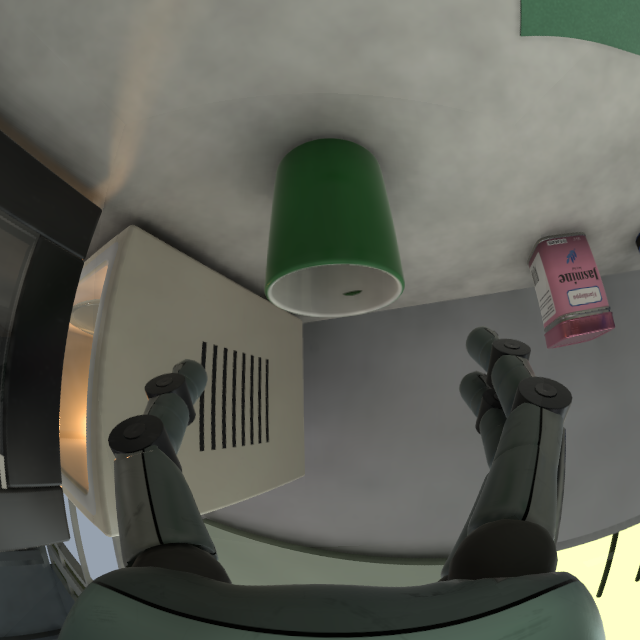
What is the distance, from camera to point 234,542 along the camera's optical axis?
0.545 meters

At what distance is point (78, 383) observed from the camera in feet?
1.231

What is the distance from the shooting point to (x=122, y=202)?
0.193m

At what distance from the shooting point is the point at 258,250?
0.291m

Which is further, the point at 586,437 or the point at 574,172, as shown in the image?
the point at 586,437

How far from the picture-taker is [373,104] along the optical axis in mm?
132

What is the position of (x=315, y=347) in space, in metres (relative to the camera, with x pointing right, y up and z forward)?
(-0.010, -0.060, 0.631)

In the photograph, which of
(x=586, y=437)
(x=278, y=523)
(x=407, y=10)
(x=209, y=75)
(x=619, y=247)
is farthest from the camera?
(x=278, y=523)

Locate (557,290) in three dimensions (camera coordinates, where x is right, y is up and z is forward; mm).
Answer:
(252, 31, 233)

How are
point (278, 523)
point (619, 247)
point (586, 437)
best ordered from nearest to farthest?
point (619, 247) < point (586, 437) < point (278, 523)

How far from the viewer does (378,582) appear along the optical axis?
15.69 inches

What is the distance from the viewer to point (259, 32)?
0.087m

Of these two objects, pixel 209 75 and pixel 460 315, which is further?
pixel 460 315

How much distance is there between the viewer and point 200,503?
220mm

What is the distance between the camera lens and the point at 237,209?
22.5 cm

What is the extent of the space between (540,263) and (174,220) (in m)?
0.388

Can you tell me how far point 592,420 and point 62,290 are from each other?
749 mm

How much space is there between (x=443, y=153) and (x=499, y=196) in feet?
0.256

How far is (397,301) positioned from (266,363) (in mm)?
224

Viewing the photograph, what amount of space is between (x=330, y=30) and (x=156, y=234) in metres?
0.235

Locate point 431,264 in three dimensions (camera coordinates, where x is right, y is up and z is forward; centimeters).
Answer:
(13.4, 6.7, 32.6)

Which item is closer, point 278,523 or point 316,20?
point 316,20
